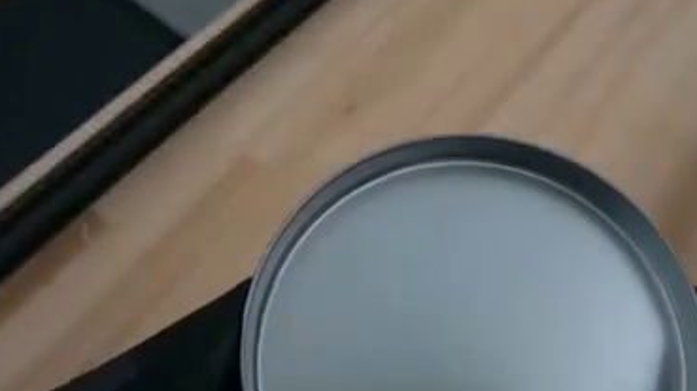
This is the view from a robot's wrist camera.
Quick one: depth of the spot at pixel (680, 136)? -> 37.4 centimetres
Need to know the nearer one: the spot at pixel (4, 316) or the spot at pixel (467, 269). -> the spot at pixel (467, 269)
Tell me how far into the scene the spot at pixel (629, 203) sits, measured from the camera. -> 9.8 centimetres
Is the spot at pixel (374, 104) nearer to the point the photo was taken from than the spot at pixel (588, 257)? Write 1 for yes and 0 for no. -> 0
How far apart are the spot at pixel (629, 203) and the spot at pixel (588, 257) in real space, point to point? -> 1.2 centimetres
Along the viewing direction, how far away is the spot at pixel (611, 240)? -> 10.0 centimetres
